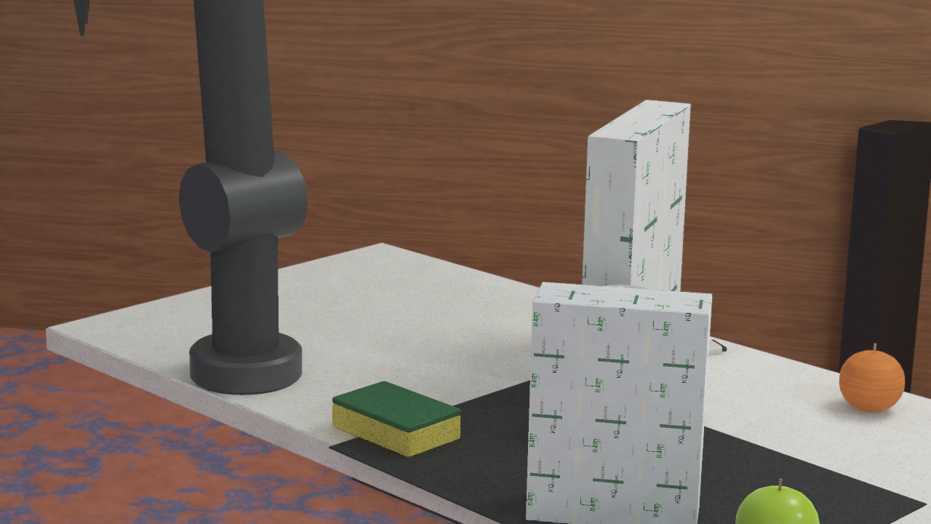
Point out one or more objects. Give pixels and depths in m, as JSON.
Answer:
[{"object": "box", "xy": [617, 405], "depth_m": 1.505}]

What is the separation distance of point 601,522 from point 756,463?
22.1cm

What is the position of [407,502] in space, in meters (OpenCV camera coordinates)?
(-0.121, 0.504, 3.683)

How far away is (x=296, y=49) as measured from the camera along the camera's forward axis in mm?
4391

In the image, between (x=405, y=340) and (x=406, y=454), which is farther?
(x=405, y=340)

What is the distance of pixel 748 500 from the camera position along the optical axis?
146.5 centimetres

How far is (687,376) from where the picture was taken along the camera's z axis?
4.877 feet

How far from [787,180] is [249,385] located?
2.653m

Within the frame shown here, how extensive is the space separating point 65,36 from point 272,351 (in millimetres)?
2826

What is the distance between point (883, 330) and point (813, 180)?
0.397 metres

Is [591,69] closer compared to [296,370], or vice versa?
[296,370]

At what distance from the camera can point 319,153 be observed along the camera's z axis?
445.5cm

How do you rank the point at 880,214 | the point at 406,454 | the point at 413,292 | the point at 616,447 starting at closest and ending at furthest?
1. the point at 616,447
2. the point at 406,454
3. the point at 413,292
4. the point at 880,214

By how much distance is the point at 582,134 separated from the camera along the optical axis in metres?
4.323

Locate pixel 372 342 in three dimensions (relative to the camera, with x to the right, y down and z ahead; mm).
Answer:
(-106, 92, 2011)

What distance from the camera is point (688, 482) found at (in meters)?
1.512

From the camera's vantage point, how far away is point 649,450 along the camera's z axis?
4.957 feet

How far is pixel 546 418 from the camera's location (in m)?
1.520
